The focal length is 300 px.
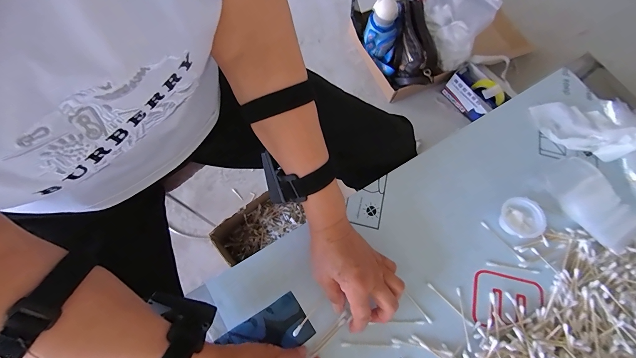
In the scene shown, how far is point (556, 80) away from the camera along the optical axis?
0.501 m

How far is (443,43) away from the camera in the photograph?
0.914 m

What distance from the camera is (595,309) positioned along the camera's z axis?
1.239 feet

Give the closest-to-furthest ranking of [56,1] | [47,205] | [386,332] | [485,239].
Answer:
1. [56,1]
2. [47,205]
3. [386,332]
4. [485,239]

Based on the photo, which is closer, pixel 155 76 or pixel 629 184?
pixel 155 76

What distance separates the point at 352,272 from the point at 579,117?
17.10 inches

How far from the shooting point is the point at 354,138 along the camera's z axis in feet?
1.632

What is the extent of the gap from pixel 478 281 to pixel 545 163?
0.207m

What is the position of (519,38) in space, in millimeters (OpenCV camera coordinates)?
(734, -512, 1089)

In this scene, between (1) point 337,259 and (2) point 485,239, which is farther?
(2) point 485,239

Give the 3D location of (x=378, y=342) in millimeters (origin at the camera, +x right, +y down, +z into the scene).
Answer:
(74, 201, 367)

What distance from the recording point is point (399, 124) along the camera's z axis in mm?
464

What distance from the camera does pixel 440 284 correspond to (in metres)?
0.393

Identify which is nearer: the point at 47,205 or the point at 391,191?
the point at 47,205

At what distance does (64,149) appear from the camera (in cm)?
17.1

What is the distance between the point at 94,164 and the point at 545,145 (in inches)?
22.23

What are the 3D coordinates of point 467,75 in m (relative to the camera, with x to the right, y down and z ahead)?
(0.470, -0.325, 0.938)

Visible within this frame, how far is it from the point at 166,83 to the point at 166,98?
1.2cm

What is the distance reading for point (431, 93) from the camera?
40.46 inches

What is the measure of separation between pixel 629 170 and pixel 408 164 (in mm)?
320

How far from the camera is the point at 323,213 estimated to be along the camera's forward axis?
330mm

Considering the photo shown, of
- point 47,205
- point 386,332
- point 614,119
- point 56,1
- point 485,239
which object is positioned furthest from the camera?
point 614,119

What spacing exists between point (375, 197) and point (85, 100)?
34.2cm
